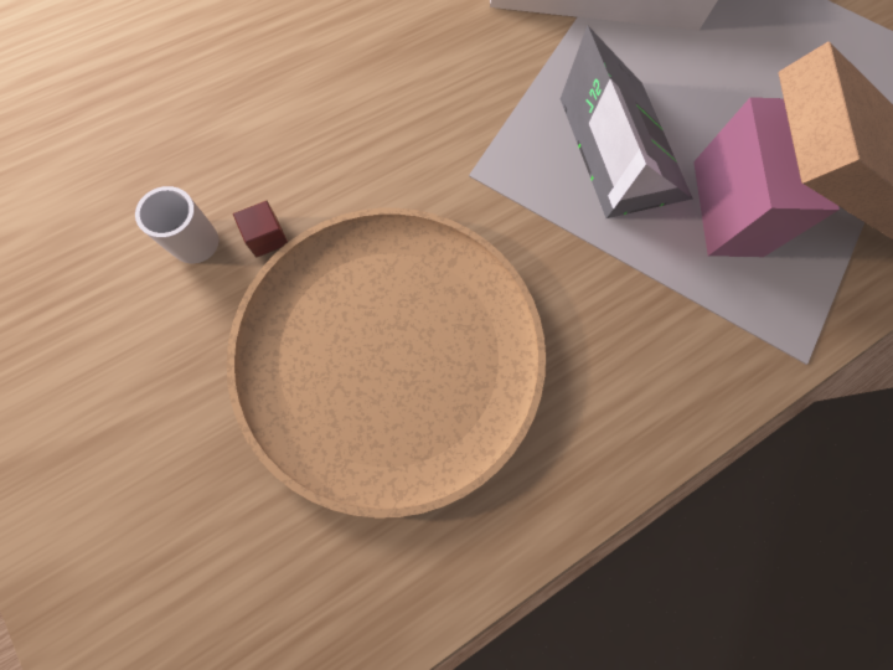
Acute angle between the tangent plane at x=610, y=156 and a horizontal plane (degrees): 90
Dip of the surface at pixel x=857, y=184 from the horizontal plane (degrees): 90
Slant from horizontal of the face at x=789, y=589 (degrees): 90
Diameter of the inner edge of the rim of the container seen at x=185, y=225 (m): 0.03
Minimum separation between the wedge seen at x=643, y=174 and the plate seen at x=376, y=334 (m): 0.08
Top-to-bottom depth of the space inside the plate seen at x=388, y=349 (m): 0.01
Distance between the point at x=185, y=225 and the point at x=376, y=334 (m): 0.13
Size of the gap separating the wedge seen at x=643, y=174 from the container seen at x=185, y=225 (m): 0.26
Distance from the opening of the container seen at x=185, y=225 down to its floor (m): 0.03
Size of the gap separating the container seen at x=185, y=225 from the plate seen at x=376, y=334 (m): 0.04
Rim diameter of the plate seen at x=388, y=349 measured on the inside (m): 0.18
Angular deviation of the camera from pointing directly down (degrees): 16
